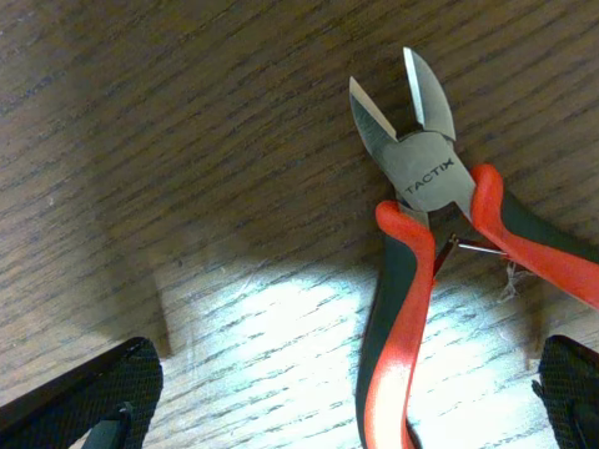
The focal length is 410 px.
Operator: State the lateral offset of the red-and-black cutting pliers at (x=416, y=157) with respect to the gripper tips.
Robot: right 1.4cm
